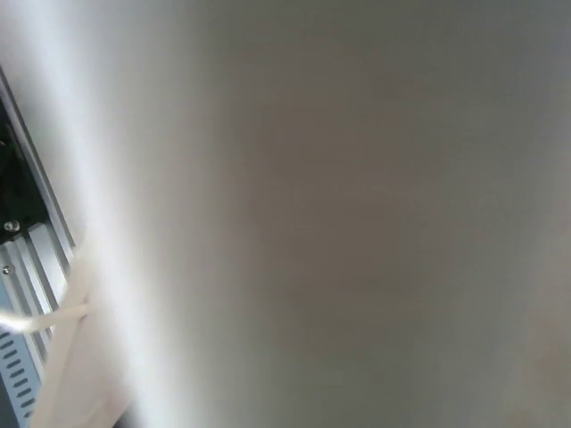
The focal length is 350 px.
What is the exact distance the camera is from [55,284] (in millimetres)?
376

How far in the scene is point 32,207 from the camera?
0.384 m

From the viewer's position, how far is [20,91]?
407 millimetres

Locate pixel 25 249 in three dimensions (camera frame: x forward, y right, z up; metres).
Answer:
(0.388, -0.286, -0.038)

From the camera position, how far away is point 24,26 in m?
0.414

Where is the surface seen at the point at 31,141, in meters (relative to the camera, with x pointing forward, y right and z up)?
(0.401, -0.288, 0.085)

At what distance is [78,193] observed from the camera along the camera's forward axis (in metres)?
0.385

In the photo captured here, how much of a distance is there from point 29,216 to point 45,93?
14.4 centimetres

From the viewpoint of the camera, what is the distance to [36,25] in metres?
0.412

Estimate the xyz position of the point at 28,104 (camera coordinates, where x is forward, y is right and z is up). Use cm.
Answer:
(40.4, -29.4, 12.9)

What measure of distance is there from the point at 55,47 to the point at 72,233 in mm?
220

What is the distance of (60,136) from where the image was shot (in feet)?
1.295

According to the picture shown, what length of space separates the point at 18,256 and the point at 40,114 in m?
0.164

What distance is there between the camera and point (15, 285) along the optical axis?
1.253 feet

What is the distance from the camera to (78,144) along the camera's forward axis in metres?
0.390

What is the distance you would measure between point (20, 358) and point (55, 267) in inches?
4.19
